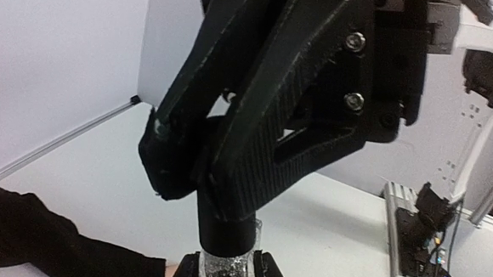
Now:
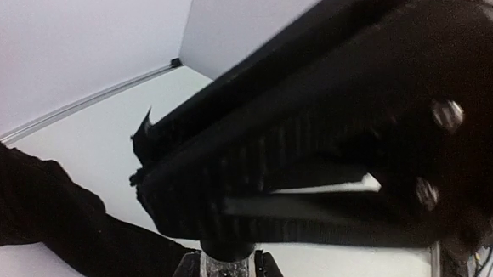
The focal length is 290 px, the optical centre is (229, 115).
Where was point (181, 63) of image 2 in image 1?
[140, 99]
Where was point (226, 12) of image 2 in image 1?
[174, 48]
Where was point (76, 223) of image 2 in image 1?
[53, 242]
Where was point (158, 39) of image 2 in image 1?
[116, 80]
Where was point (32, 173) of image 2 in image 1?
[15, 205]
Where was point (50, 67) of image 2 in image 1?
[22, 115]
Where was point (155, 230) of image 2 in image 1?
[123, 246]
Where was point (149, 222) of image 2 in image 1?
[116, 239]
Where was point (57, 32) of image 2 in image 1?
[25, 83]
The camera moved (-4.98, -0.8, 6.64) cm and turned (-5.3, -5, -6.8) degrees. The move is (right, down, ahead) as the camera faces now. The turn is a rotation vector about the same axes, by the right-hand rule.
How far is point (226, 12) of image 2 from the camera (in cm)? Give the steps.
Same point in image 1: (174, 48)
Lens distortion: too large to triangulate
Depth ≈ 68.4 cm
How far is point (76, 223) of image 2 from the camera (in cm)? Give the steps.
Same point in image 1: (53, 242)
Lens distortion: too large to triangulate
Depth ≈ 26.1 cm
